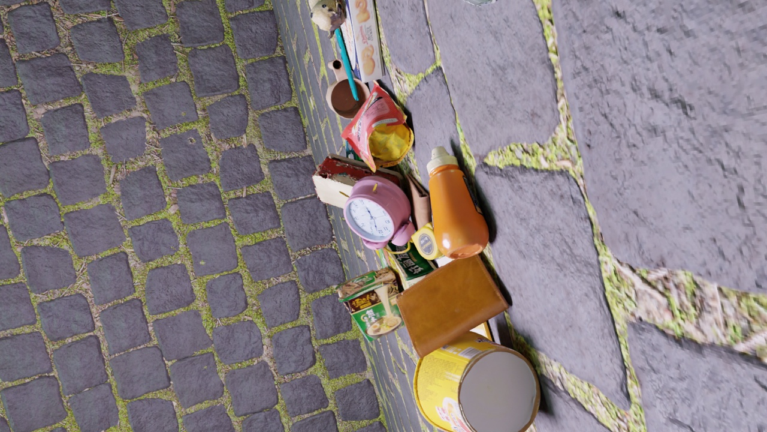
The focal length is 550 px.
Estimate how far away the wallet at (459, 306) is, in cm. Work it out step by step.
Edge pixels: (406, 327), (492, 277)
True span across the line of sight ≈ 13.1 cm
Span in pixels = sqrt((492 - 406)^2 + (327 - 277)^2) = 99 px
Distance = focal length * true span / span in pixels = 550 * 13.1 / 99 = 72.8 cm
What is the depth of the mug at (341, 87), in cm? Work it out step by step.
Edge pixels: (328, 63), (366, 100)
True span across the line of sight ≈ 11.2 cm
Span in pixels = sqrt((366 - 328)^2 + (100 - 63)^2) = 53 px
Distance = focal length * true span / span in pixels = 550 * 11.2 / 53 = 116.2 cm
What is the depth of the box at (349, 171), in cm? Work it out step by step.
Edge pixels: (319, 164), (403, 188)
True span across the line of sight ≈ 16.9 cm
Span in pixels = sqrt((403 - 319)^2 + (188 - 164)^2) = 87 px
Distance = focal length * true span / span in pixels = 550 * 16.9 / 87 = 106.8 cm
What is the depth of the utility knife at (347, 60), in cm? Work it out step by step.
Edge pixels: (336, 28), (357, 101)
True span across the line of sight ≈ 14.0 cm
Span in pixels = sqrt((357 - 336)^2 + (101 - 28)^2) = 76 px
Distance = focal length * true span / span in pixels = 550 * 14.0 / 76 = 101.3 cm
